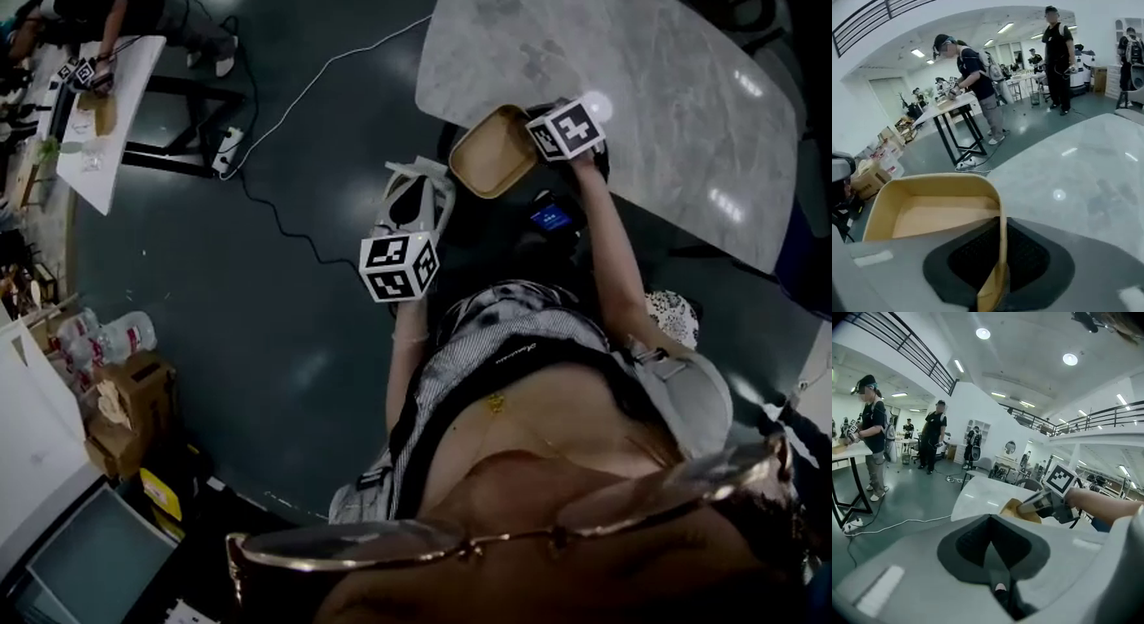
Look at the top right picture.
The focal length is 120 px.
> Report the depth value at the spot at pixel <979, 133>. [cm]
186.3cm
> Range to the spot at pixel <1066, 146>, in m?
0.332m
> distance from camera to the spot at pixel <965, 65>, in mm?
1064mm
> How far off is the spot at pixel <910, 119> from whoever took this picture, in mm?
4759mm
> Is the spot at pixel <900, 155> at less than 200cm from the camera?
no
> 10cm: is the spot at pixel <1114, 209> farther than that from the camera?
yes
